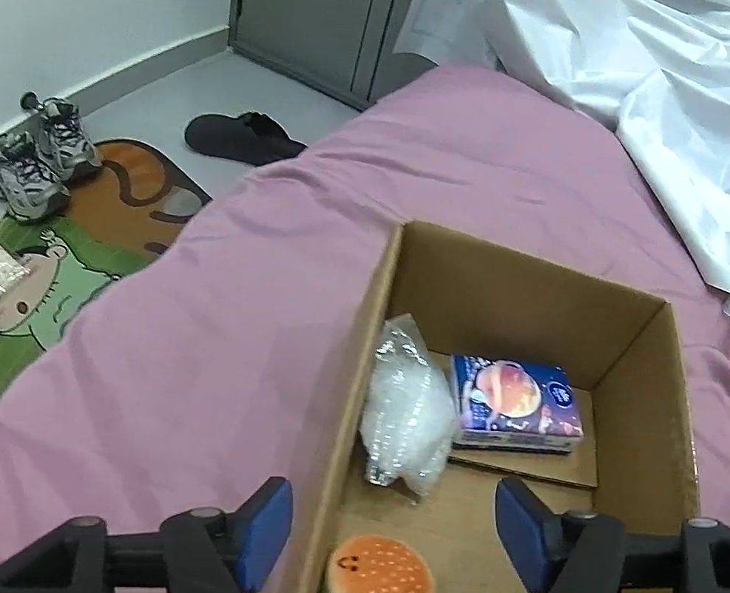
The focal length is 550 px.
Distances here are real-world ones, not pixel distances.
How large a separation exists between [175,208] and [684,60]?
91.5cm

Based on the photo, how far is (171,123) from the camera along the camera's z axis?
1220 millimetres

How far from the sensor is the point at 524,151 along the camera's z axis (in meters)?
0.50

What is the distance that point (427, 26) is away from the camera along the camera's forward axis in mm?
755

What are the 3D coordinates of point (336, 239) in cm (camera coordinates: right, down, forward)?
(-2.0, -3.9, 38.1)

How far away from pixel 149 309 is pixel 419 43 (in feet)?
2.08

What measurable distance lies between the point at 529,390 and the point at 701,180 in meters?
0.46

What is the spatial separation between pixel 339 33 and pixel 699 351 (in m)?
1.20

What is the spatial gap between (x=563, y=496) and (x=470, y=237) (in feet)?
0.51

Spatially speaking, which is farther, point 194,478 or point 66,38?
point 66,38

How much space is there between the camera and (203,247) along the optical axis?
36.0 cm

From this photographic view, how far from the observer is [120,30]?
1155mm

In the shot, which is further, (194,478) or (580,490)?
(580,490)

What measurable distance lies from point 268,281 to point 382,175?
0.15 metres

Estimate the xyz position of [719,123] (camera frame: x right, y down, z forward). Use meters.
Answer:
(0.453, -0.239, 0.587)

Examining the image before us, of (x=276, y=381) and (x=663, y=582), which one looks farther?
(x=276, y=381)

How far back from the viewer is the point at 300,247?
37.2 cm

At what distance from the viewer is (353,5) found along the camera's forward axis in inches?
47.80

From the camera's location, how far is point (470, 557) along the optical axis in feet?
0.84

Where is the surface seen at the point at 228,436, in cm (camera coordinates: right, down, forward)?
(-7.3, 7.3, 27.9)

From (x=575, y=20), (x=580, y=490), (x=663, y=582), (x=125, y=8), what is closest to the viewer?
(x=663, y=582)

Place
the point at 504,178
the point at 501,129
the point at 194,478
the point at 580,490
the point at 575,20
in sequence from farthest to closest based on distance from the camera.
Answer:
the point at 575,20
the point at 501,129
the point at 504,178
the point at 580,490
the point at 194,478

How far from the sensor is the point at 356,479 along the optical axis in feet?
0.91
